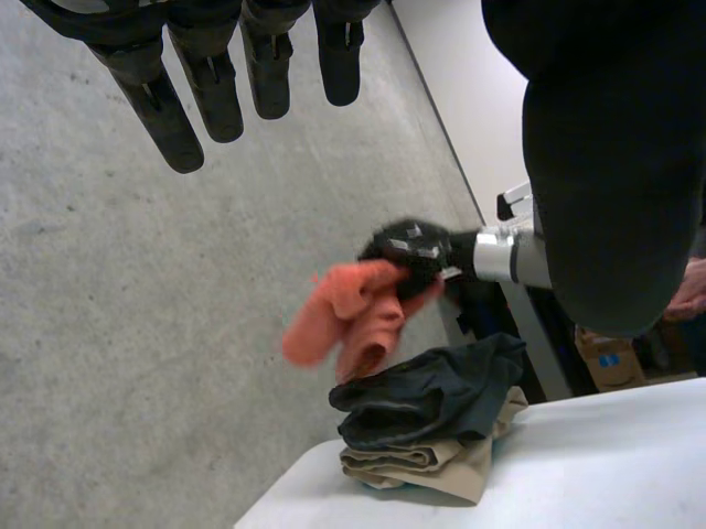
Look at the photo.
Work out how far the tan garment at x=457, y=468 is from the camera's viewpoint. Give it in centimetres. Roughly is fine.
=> 53 cm from the camera.
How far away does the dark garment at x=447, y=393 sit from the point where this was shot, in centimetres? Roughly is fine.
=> The camera is 52 cm from the dark garment at x=447, y=393.
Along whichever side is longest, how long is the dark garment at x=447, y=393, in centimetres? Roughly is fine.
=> Probably 26 cm.
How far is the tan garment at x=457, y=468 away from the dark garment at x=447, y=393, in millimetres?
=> About 100 mm, straight-line.
